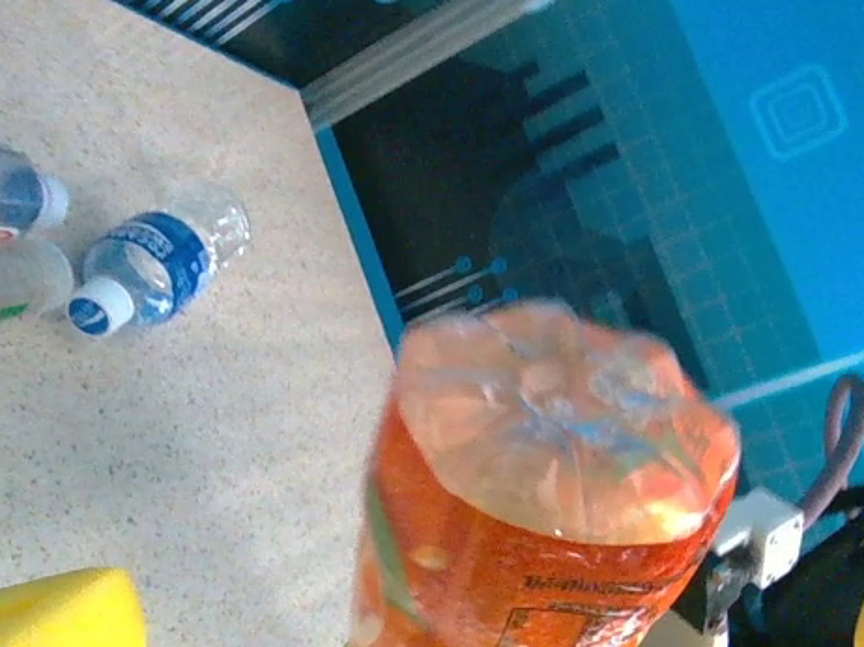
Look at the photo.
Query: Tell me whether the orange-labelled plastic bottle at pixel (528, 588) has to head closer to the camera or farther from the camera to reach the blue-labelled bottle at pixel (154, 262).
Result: farther
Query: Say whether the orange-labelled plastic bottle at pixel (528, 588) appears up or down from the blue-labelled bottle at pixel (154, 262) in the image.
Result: down
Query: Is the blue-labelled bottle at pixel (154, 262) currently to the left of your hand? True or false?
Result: true
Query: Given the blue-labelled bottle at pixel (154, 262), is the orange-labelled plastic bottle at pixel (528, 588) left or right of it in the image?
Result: right
